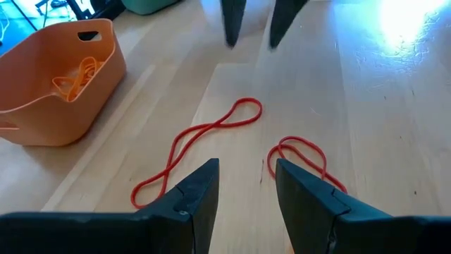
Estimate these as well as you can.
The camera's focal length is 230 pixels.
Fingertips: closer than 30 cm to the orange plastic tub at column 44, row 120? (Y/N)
Y.
